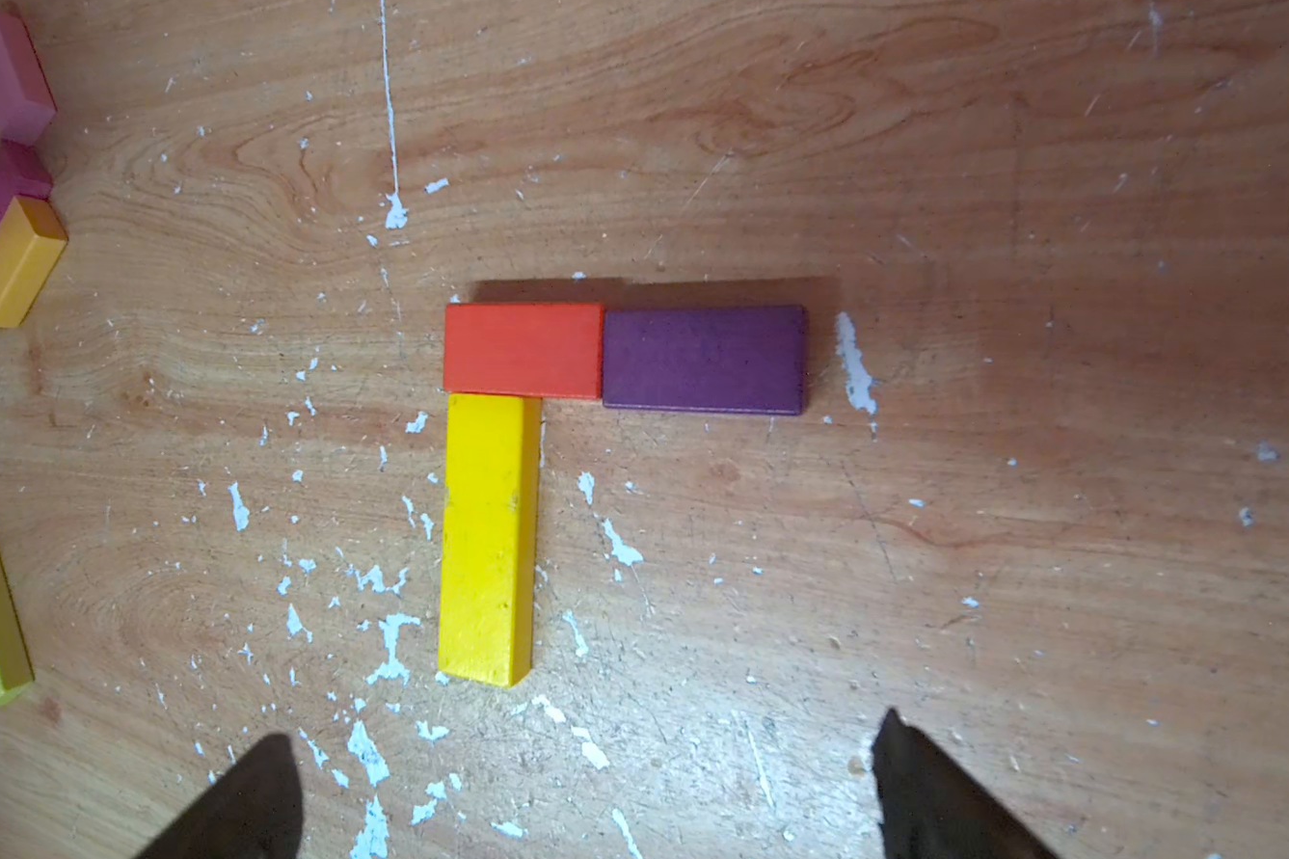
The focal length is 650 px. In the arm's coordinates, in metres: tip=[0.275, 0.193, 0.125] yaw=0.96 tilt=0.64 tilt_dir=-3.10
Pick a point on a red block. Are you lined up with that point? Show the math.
Red block: pixel (522, 348)
Where the gripper would land if lowered vertically: (744, 587)
Offset right in the image ≈ -0.070 m
Offset up in the image ≈ 0.068 m
Image right, in the arm's axes = (cos(yaw), sin(yaw)) = (cos(0.96), sin(0.96)) = (0.574, 0.819)
Image up, in the arm's axes = (-sin(yaw), cos(yaw)) = (-0.819, 0.574)
Move = offset right × image right + offset up × image up = -0.070 × (0.574, 0.819) + 0.068 × (-0.819, 0.574) = (-0.096, -0.018) m
Target = tip + move = (0.275, 0.193) + (-0.096, -0.018) = (0.179, 0.175) m
Distance to move = √((-0.096)² + (-0.018)²) = 0.098 m
Lined up (within 0.02 m)? 0.098 ≥ 0.02, so no
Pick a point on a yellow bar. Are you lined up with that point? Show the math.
Yellow bar: pixel (26, 244)
Where the gripper would land if lowered vertically: (744, 587)
Offset right in the image ≈ -0.357 m
Offset up in the image ≈ 0.127 m
Image right, in the arm's axes = (cos(yaw), sin(yaw)) = (cos(0.96), sin(0.96)) = (0.574, 0.819)
Image up, in the arm's axes = (-sin(yaw), cos(yaw)) = (-0.819, 0.574)
Move = offset right × image right + offset up × image up = -0.357 × (0.574, 0.819) + 0.127 × (-0.819, 0.574) = (-0.309, -0.219) m
Target = tip + move = (0.275, 0.193) + (-0.309, -0.219) = (-0.034, -0.026) m
Distance to move = √((-0.309)² + (-0.219)²) = 0.379 m
Lined up (within 0.02 m)? 0.379 ≥ 0.02, so no
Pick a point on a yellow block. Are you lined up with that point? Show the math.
Yellow block: pixel (489, 524)
Where the gripper would land if lowered vertically: (744, 587)
Offset right in the image ≈ -0.082 m
Offset up in the image ≈ 0.014 m
Image right, in the arm's axes = (cos(yaw), sin(yaw)) = (cos(0.96), sin(0.96)) = (0.574, 0.819)
Image up, in the arm's axes = (-sin(yaw), cos(yaw)) = (-0.819, 0.574)
Move = offset right × image right + offset up × image up = -0.082 × (0.574, 0.819) + 0.014 × (-0.819, 0.574) = (-0.059, -0.059) m
Target = tip + move = (0.275, 0.193) + (-0.059, -0.059) = (0.216, 0.134) m
Distance to move = √((-0.059)² + (-0.059)²) = 0.083 m
Lined up (within 0.02 m)? 0.083 ≥ 0.02, so no
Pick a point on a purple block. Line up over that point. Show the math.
Purple block: pixel (682, 360)
Where the gripper would land if lowered vertically: (744, 587)
Offset right in the image ≈ -0.015 m
Offset up in the image ≈ 0.064 m
Image right, in the arm's axes = (cos(yaw), sin(yaw)) = (cos(0.96), sin(0.96)) = (0.574, 0.819)
Image up, in the arm's axes = (-sin(yaw), cos(yaw)) = (-0.819, 0.574)
Move = offset right × image right + offset up × image up = -0.015 × (0.574, 0.819) + 0.064 × (-0.819, 0.574) = (-0.061, 0.024) m
Target = tip + move = (0.275, 0.193) + (-0.061, 0.024) = (0.214, 0.217) m
Distance to move = √((-0.061)² + 0.024²) = 0.066 m
Lined up already (within 0.02 m)? 0.066 ≥ 0.02, so no
